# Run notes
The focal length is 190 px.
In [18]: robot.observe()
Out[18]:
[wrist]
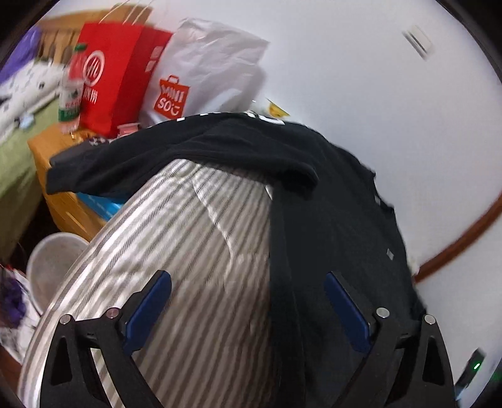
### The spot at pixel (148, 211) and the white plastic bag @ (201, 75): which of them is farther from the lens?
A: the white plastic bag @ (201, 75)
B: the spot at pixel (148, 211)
A

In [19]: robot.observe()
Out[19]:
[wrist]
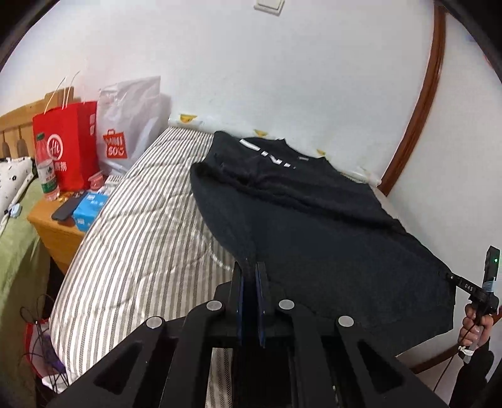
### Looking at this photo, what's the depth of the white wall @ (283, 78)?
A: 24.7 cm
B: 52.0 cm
B

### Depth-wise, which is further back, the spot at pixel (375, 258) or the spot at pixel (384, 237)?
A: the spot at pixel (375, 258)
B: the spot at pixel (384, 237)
B

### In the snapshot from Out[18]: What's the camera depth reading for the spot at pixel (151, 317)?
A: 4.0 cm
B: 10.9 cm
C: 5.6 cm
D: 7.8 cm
D

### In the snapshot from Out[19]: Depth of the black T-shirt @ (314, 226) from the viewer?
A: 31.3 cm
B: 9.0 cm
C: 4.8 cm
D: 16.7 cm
A

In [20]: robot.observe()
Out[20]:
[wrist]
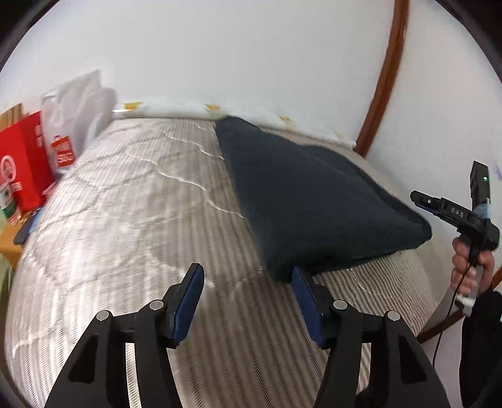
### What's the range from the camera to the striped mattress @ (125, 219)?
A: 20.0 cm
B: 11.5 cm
A

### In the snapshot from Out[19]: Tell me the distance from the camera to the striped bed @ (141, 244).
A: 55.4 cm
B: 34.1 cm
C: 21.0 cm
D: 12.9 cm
C

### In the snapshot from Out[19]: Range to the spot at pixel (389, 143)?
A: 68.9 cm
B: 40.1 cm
A

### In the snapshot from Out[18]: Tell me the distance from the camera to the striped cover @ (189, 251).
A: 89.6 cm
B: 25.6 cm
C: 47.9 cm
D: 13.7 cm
D

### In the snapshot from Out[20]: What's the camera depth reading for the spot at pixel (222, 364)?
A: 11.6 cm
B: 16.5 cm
A

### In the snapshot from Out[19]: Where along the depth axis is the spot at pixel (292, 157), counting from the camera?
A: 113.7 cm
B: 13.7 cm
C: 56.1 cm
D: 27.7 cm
C

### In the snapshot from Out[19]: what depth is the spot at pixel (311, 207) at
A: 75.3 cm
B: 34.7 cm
B

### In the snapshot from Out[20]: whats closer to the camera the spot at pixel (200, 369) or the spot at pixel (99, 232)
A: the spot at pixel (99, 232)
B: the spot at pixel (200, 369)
B

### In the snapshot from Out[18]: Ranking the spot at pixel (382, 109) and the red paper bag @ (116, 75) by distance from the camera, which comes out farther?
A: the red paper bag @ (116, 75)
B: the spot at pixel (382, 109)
B

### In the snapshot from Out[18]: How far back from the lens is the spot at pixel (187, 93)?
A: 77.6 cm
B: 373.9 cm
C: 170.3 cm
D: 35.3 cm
D

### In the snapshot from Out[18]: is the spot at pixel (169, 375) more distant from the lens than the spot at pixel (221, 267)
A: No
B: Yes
A

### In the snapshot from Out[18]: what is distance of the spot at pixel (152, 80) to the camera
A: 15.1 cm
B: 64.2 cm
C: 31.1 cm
C

